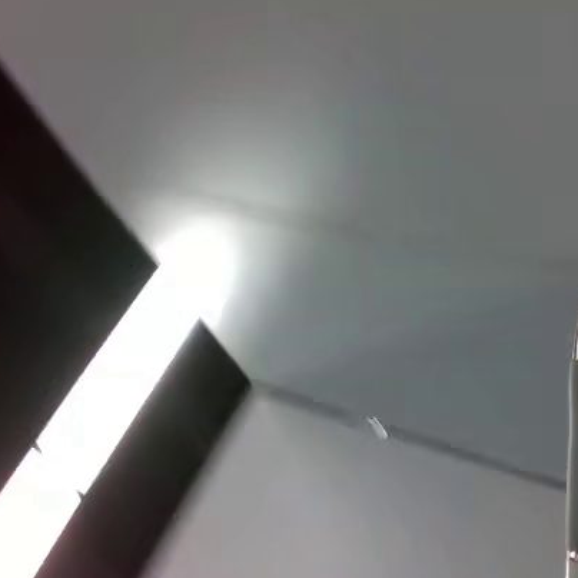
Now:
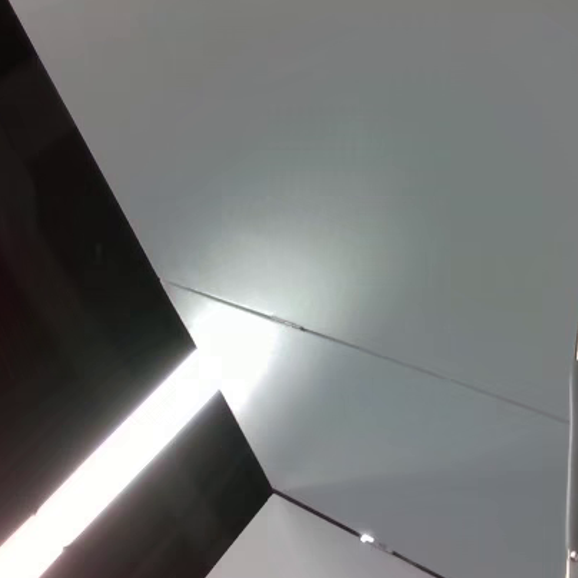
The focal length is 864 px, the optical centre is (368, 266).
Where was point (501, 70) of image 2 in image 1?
out of view
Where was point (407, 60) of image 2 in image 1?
out of view
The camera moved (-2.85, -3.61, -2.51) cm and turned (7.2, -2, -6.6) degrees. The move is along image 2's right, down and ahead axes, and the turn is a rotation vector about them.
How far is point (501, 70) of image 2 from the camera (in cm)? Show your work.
Match in image 1: out of view, so can't triangulate
Estimated depth: about 49.8 cm
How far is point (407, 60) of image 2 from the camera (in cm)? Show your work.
Match in image 1: out of view, so can't triangulate
Estimated depth: about 53.7 cm
